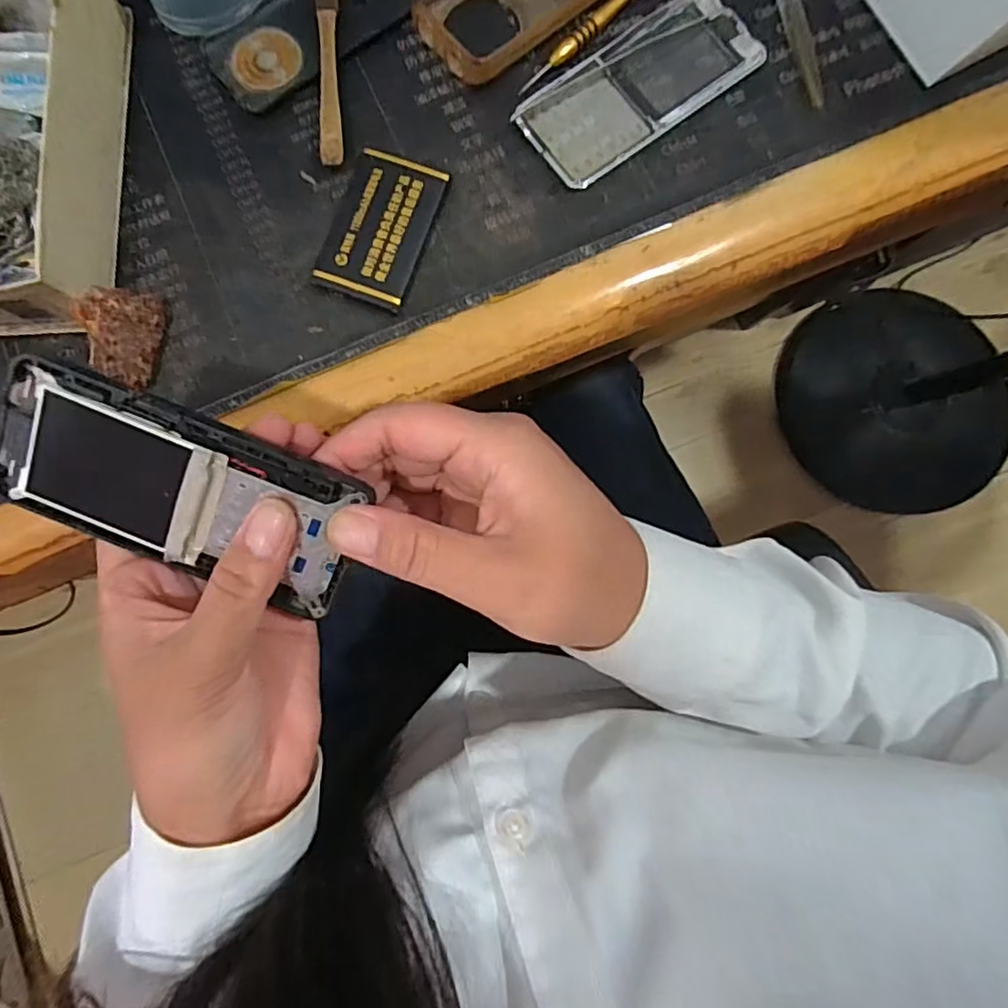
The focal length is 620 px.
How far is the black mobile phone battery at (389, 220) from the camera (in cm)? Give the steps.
Endpoints: (408, 160), (354, 298)
Real span ≈ 7.6 cm
Span in pixels = √((408 - 354)² + (298 - 160)²) = 148 px
Distance = focal length · real span / span in pixels = 620 · 7.6 / 148 = 31.8 cm
